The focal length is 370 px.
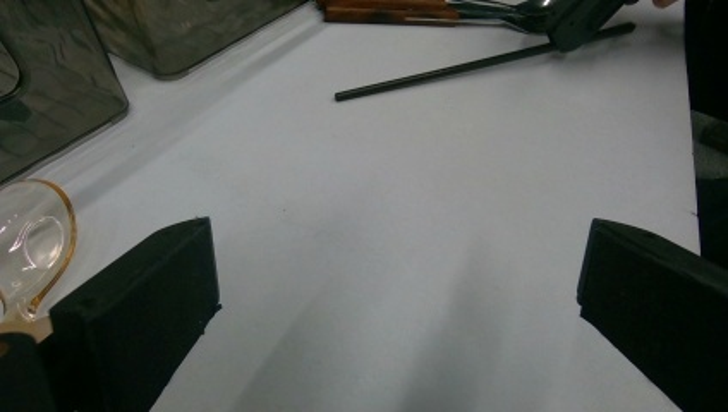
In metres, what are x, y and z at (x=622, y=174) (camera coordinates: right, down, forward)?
(0.136, -0.017, 0.194)

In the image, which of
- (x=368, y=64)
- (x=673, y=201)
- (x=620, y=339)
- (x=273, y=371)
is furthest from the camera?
(x=368, y=64)

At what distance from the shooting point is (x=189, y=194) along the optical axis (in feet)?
0.511

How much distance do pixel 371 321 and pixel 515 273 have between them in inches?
2.48

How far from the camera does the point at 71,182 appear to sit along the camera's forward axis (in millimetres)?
153

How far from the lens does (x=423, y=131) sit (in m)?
0.198

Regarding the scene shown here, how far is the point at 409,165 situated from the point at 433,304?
0.233ft

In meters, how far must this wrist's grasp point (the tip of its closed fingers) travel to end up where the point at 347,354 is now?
0.045

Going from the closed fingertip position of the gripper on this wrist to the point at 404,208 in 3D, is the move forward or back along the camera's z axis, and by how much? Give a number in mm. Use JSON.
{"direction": "forward", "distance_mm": 51}

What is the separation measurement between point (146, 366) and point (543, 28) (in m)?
0.318

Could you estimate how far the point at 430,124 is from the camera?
20.2 cm

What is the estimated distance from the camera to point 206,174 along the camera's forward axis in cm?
16.4

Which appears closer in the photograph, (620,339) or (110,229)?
(620,339)

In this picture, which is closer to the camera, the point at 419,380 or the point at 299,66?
the point at 419,380

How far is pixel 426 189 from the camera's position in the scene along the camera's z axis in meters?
0.172

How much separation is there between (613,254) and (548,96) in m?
0.189

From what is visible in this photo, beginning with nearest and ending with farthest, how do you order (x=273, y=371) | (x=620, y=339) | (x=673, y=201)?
(x=620, y=339)
(x=273, y=371)
(x=673, y=201)

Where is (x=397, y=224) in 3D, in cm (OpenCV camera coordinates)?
(1.4, 0.8, 15.9)

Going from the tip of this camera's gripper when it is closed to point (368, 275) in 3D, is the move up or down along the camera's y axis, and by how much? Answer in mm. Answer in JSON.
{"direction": "down", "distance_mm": 19}

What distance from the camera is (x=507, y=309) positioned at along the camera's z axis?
0.458ft

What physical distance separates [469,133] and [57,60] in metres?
0.186

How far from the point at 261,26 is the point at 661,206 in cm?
25.0

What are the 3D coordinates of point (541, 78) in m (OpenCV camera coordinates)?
(0.117, -0.085, 0.245)

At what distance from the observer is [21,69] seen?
0.135m

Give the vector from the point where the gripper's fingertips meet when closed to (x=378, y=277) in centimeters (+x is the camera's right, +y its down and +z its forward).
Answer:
(-0.4, 2.0, 2.9)

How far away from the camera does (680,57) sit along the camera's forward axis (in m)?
0.284

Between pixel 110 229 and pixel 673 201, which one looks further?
pixel 673 201
